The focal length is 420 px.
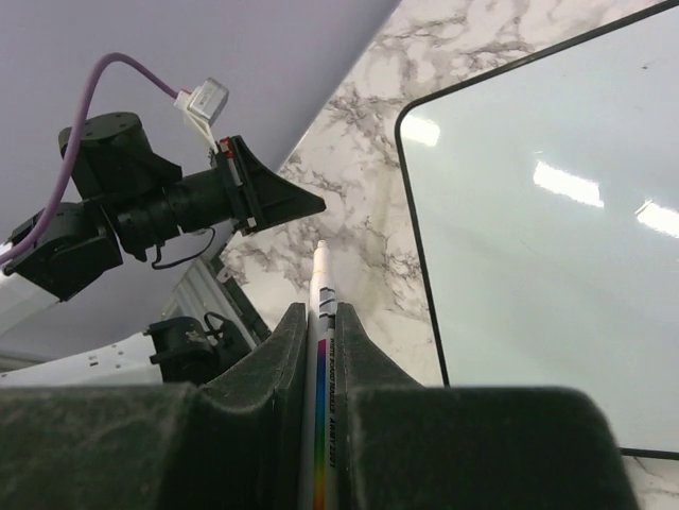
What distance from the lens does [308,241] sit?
25.25 inches

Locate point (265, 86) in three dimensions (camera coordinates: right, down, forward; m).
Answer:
(-0.133, -0.296, 0.720)

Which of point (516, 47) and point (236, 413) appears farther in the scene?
point (516, 47)

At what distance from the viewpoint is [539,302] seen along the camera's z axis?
320 mm

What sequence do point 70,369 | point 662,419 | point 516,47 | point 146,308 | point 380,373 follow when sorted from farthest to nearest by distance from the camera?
point 146,308 > point 516,47 > point 70,369 > point 662,419 > point 380,373

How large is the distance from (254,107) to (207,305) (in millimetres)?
359

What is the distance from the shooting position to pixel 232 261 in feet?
2.442

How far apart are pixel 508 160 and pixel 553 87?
0.058 metres

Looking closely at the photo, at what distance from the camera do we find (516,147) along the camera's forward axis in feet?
1.029

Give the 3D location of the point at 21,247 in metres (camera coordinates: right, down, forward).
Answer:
(-0.277, -0.009, 0.355)

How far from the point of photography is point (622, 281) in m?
0.288

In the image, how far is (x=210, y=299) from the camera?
0.748m

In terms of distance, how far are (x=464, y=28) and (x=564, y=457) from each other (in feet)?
2.263

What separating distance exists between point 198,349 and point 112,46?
1.426ft

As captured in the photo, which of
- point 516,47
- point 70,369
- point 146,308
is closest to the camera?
point 70,369

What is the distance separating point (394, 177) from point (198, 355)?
348 mm

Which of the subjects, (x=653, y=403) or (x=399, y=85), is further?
(x=399, y=85)

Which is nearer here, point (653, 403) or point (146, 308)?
point (653, 403)

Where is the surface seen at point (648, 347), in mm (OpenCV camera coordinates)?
(212, 63, 285)

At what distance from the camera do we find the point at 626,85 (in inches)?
10.72

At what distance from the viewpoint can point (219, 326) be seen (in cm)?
68.7

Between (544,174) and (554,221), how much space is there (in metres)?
0.035

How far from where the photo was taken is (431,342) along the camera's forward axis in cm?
46.1
